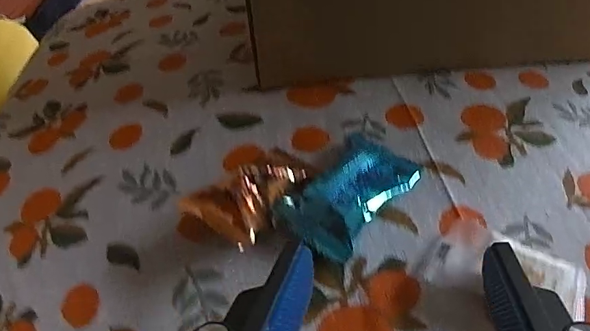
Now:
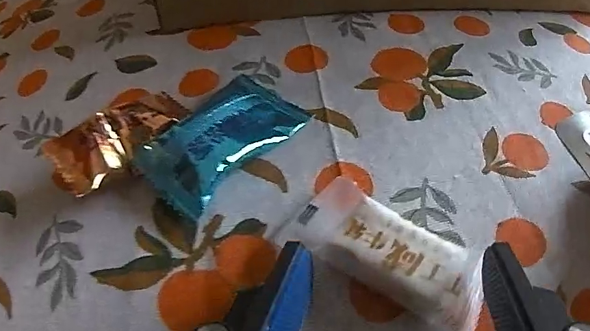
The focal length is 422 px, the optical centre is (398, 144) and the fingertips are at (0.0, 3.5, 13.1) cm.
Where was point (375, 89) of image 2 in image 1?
[470, 141]
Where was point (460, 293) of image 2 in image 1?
[574, 301]
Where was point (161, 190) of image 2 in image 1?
[307, 239]
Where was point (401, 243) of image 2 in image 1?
[526, 267]
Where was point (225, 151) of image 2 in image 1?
[366, 202]
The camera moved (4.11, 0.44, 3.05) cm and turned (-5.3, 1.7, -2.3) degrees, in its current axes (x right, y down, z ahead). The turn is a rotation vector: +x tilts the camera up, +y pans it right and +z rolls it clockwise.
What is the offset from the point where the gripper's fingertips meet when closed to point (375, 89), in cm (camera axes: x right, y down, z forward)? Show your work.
Match in image 1: (470, 141)
Lens distortion: small
Corrected for the turn = (470, 141) rotated by (5.3, -1.7, 2.3) degrees = (458, 105)
Parallax in x = 458 - 375 = 83 px
Pixels from centre = 458 - 398 = 60 px
Depth = (focal length · move right - pixels from centre · move ahead) / parallax = (422 · 4.11 - 60 · 3.05) / 83 = (1734.42 - 183) / 83 = 1551.42 / 83 = 18.7 cm
Right of the camera = (x - centre x) · depth / focal length = (375 - 398) · 18.7 / 422 = -1.0 cm
Down from the camera = (y - centre y) · depth / focal length = (89 - 144) · 18.7 / 422 = -2.4 cm
Offset = (right, down, depth) - fingertips = (-1.0, -2.4, 18.7) - (0.0, 3.5, 13.1) = (-1.0, -5.9, 5.6) cm
If I closed now, would that point be between the fingertips? no
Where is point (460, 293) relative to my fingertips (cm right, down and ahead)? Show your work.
Match in image 1: (574, 301)
Lens distortion: too large to triangulate
Depth by eye ≈ 11.6 cm
Right of the camera ≈ 1.8 cm
Down from the camera ≈ 4.3 cm
Offset = (right, down, depth) - fingertips = (1.8, 4.3, 11.6) - (0.0, 3.5, 13.1) = (1.8, 0.8, -1.5) cm
If I closed now, would that point be between the fingertips? yes
